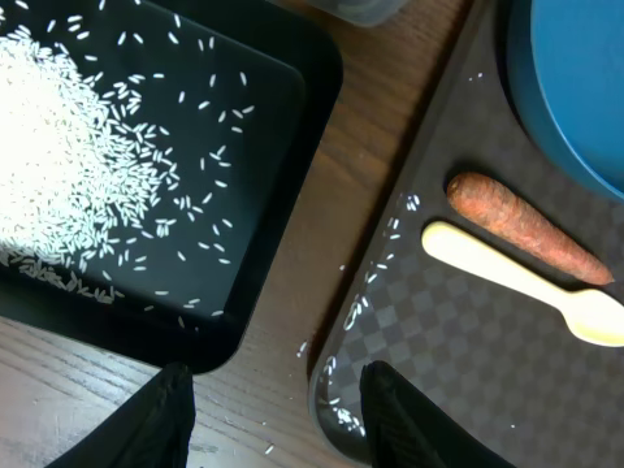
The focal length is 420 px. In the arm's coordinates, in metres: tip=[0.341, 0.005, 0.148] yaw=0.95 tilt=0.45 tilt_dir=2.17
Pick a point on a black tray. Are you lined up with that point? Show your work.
Black tray: pixel (272, 46)
Spot straight below the gripper: (229, 282)
Error right in the image ≈ 0.023 m
Error up in the image ≈ 0.135 m
Image right, in the arm's axes = (cos(yaw), sin(yaw)) = (cos(0.95), sin(0.95)) = (0.582, 0.813)
Image up, in the arm's axes = (-sin(yaw), cos(yaw)) = (-0.813, 0.582)
Move = error right · image right + error up · image up = 0.023 · (0.582, 0.813) + 0.135 · (-0.813, 0.582) = (-0.096, 0.097) m
Target = tip + move = (0.341, 0.005) + (-0.096, 0.097) = (0.245, 0.102) m
Length of the move = √((-0.096)² + 0.097²) = 0.136 m
Lined up (within 0.02 m)? 0.136 ≥ 0.02, so no
